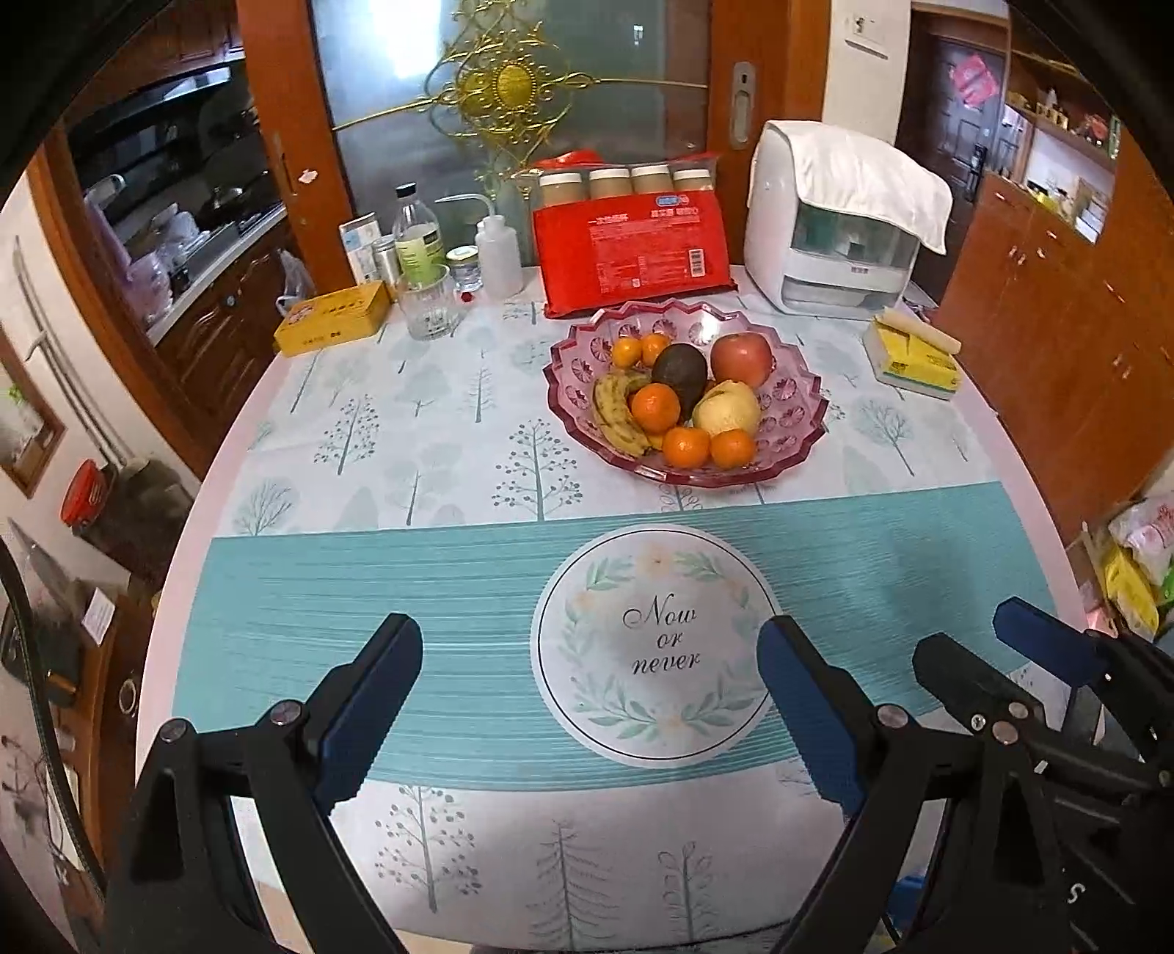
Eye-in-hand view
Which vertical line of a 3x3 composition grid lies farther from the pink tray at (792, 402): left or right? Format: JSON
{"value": "left"}
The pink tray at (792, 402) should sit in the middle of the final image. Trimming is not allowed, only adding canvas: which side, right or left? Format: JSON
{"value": "right"}
